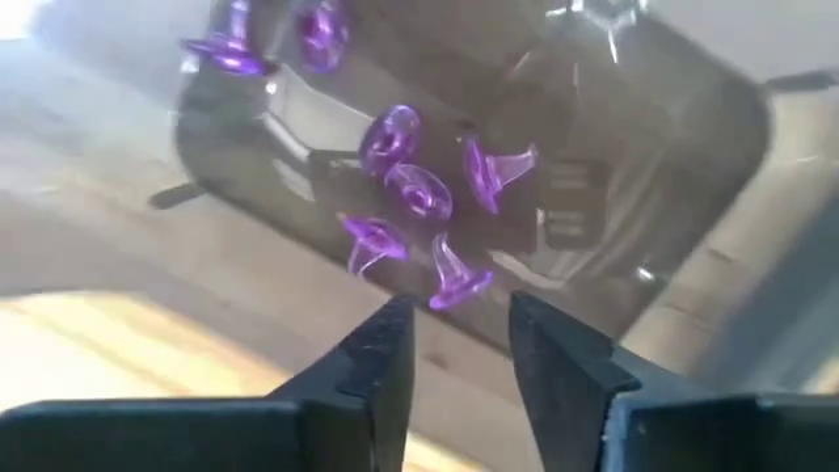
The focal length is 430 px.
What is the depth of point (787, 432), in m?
0.04
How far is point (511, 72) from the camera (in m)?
0.13
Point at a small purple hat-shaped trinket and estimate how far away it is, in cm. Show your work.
Position in the image: (391, 137)
Edges: (361, 160), (420, 119)
Apparent size = √((420 − 361)² + (160 − 119)²) = 72 px
True size ≈ 2.4 cm
Depth = focal length × true size / apparent size = 430 × 2.4 / 72 = 14.3 cm
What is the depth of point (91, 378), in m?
0.17
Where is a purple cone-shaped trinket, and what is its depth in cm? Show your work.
Position in the image: (464, 282)
Edges: (437, 271), (492, 273)
Apparent size = √((492 − 437)² + (273 − 271)²) = 55 px
True size ≈ 2.0 cm
Depth = focal length × true size / apparent size = 430 × 2.0 / 55 = 15.6 cm
